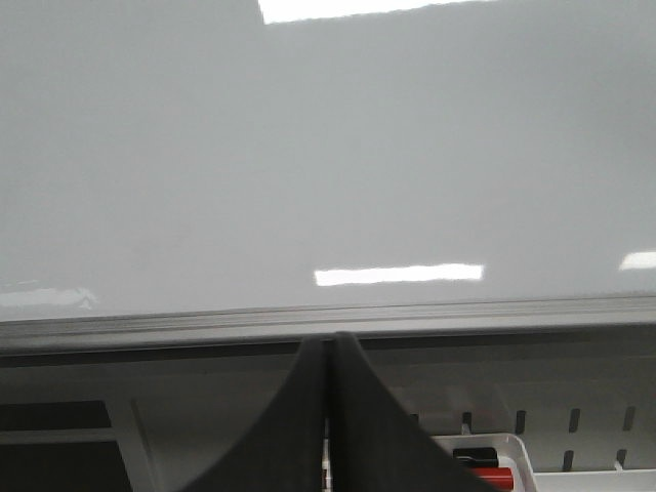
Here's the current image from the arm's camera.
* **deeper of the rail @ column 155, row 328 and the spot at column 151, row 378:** spot at column 151, row 378
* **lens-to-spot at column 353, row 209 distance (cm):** 31
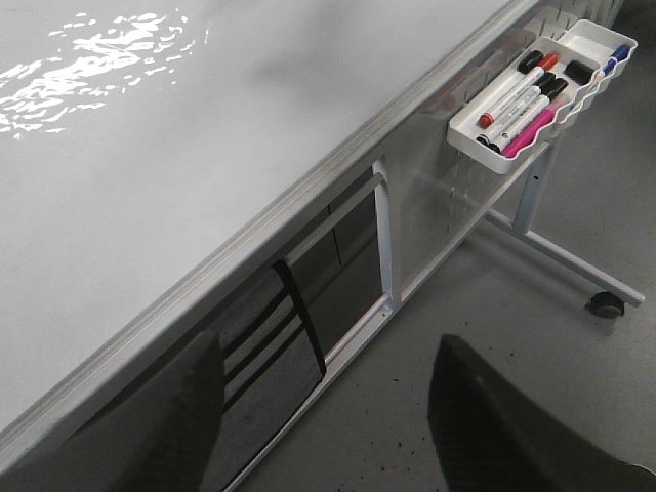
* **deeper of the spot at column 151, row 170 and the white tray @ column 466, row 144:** white tray @ column 466, row 144
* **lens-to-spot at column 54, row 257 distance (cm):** 28
